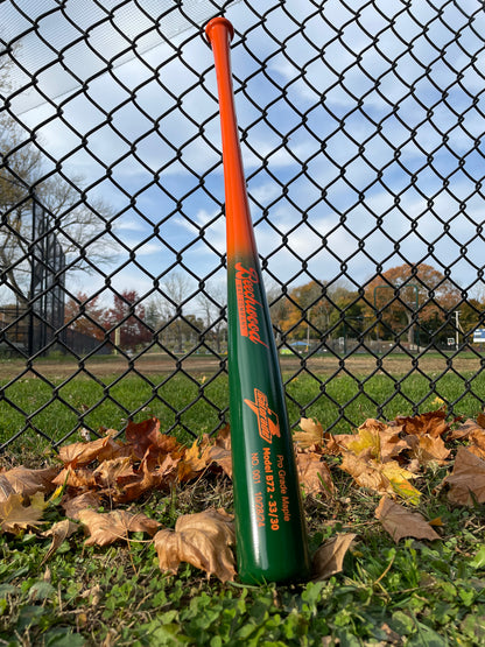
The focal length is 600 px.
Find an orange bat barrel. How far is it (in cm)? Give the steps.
Pixel: (257, 377)
Opposite edges: (219, 18), (275, 577)
Apparent span = sqrt((275 - 219)^2 + (577 - 18)^2) = 562 px
Real span: about 72.0 cm
Depth = focal length * real span / apparent span = 600 * 72.0 / 562 = 76.9 cm
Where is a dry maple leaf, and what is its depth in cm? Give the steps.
Pixel: (198, 543)
Opposite edges: (155, 544), (233, 542)
Apparent span = sqrt((233 - 155)^2 + (544 - 542)^2) = 78 px
Real span: about 10.1 cm
Depth = focal length * real span / apparent span = 600 * 10.1 / 78 = 77.7 cm
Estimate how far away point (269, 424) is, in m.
0.764
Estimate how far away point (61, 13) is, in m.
1.141
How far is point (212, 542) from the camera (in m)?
0.770
